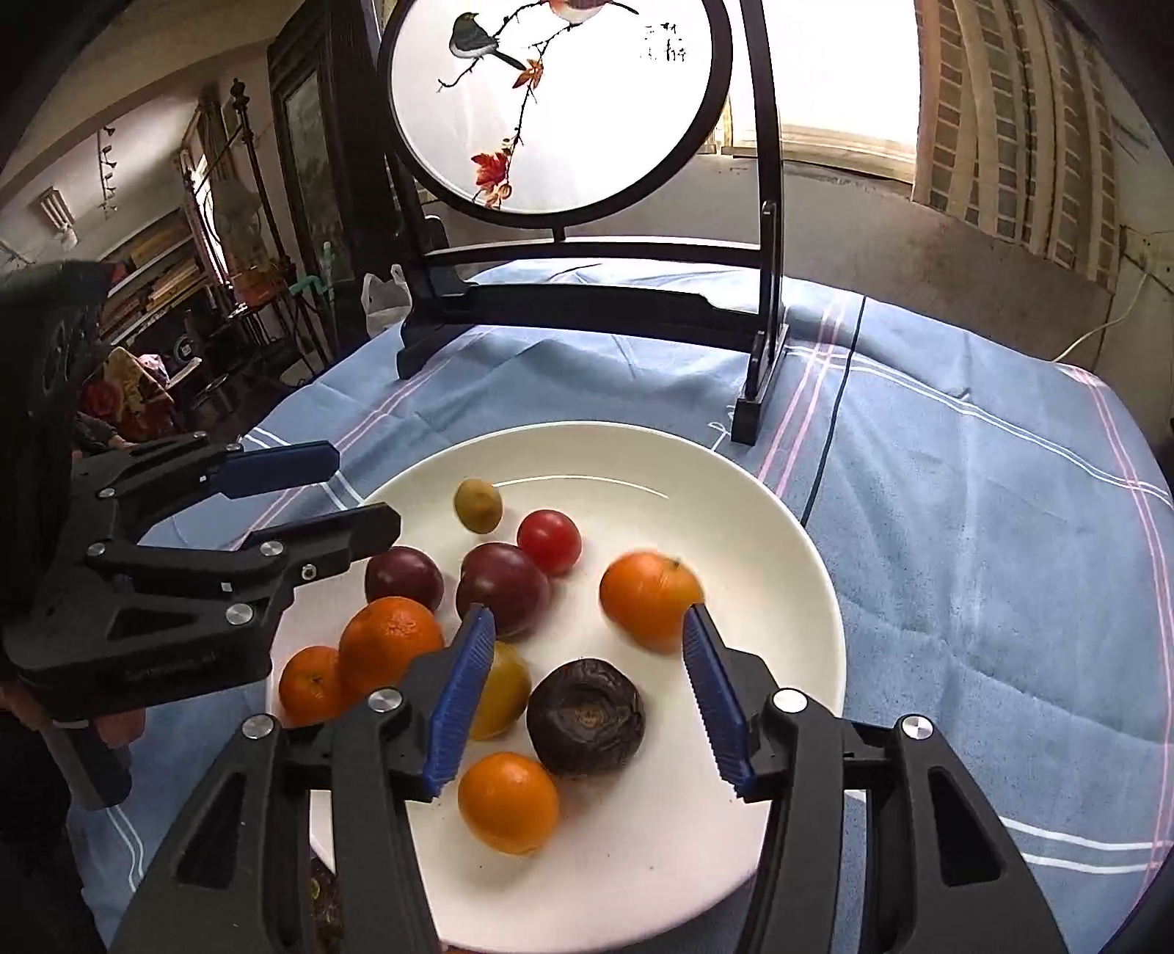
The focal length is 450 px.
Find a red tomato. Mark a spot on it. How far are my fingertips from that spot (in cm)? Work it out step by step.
Where the fingertips would meet: pixel (593, 624), depth ≈ 12.9 cm
Red tomato: pixel (547, 541), depth ≈ 20.4 cm
Ahead = object depth - fingertip depth = 20.4 - 12.9 = 7.5 cm
Right of the fingertips ≈ -2.0 cm
Down from the fingertips ≈ -1.8 cm
Distance = √(ahead² + right² + down²) = √(7.5² + (-2.0)² + (-1.8)²) = 8.0 cm
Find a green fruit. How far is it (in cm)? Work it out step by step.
Pixel: (478, 505)
Opposite edges: (453, 506), (502, 506)
Apparent size = 502 - 453 = 49 px
True size ≈ 2.5 cm
Depth = focal length · true size / apparent size = 450 · 2.5 / 49 = 23.0 cm
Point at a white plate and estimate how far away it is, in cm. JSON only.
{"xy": [685, 820], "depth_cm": 12.9}
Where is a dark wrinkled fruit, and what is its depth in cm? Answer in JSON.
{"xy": [585, 716], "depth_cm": 14.5}
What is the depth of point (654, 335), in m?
0.337
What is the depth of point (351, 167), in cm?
98.2
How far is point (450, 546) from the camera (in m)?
0.240
